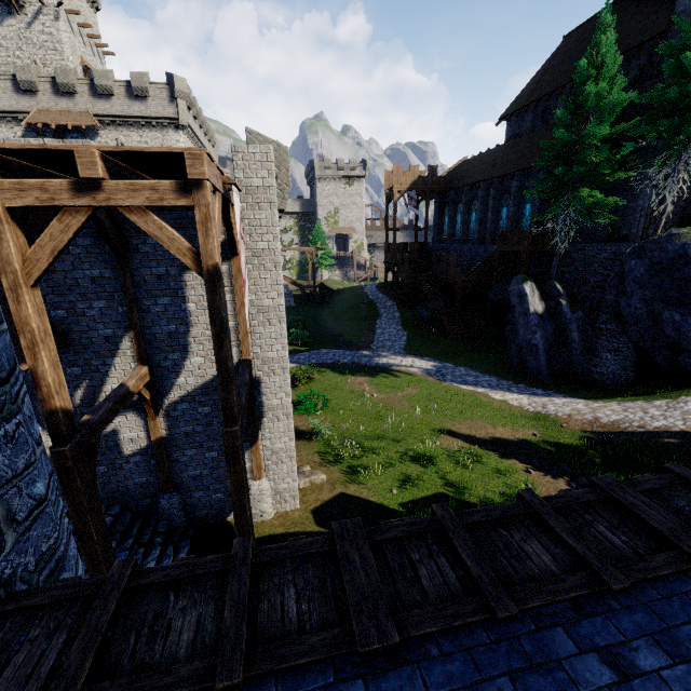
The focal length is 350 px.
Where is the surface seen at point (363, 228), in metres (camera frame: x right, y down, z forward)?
(3.68, -24.20, 71.38)

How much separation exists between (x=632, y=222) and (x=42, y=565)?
27289mm

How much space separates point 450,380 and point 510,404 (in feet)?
13.6

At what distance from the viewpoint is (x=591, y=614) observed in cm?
261

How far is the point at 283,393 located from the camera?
1029 centimetres

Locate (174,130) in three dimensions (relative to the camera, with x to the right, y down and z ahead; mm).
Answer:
(-16717, -21041, 33750)

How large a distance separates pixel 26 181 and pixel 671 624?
815 cm

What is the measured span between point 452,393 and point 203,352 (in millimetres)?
15116

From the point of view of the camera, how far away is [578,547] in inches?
121

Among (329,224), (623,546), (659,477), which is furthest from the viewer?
(329,224)

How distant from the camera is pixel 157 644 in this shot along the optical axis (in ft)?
8.13

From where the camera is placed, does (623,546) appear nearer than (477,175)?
Yes

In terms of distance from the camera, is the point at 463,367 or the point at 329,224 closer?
the point at 463,367

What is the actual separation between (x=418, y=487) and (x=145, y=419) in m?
9.18

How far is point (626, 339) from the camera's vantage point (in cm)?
1977

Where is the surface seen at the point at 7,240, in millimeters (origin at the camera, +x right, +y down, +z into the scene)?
(-4623, -1438, 4719)

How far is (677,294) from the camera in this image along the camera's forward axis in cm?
1628

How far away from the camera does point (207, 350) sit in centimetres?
949

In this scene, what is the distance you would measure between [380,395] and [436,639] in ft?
58.6

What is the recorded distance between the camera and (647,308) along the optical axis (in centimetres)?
1738

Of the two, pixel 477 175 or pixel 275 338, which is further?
pixel 477 175

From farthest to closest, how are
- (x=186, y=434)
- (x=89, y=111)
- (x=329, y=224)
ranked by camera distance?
(x=329, y=224) → (x=89, y=111) → (x=186, y=434)

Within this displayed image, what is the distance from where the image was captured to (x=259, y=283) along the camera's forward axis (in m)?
9.27
